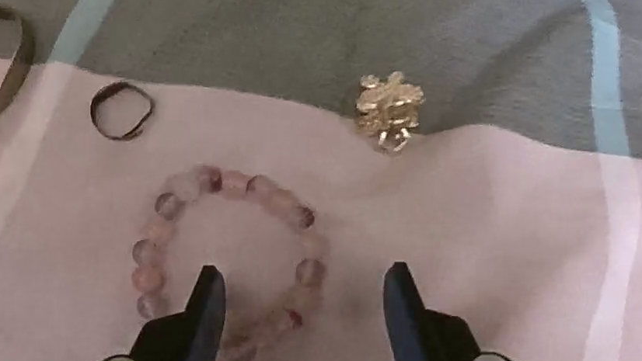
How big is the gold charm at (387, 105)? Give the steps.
Physical size ≈ 2.5 cm
Endpoints: (378, 147), (396, 71)
Size in the image = √((396 − 378)² + (147 − 71)²) = 78 px
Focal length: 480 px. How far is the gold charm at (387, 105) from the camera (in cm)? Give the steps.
Distance from the camera = focal length × physical size / size in the image = 480 × 2.5 / 78 = 15.4 cm
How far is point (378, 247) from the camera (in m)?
0.13
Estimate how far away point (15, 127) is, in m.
0.15
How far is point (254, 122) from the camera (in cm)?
15.0
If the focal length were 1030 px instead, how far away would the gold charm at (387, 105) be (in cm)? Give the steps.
Distance from the camera = focal length × physical size / size in the image = 1030 × 2.5 / 78 = 33.0 cm
